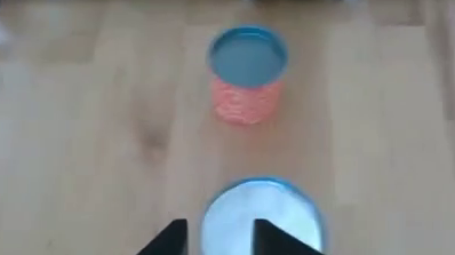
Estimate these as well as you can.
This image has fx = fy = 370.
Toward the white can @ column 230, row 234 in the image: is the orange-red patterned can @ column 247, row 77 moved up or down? Down
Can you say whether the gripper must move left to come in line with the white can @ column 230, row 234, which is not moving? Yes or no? No
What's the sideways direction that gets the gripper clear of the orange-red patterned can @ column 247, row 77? Left
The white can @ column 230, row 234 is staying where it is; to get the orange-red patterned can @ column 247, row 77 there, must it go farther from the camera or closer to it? Closer
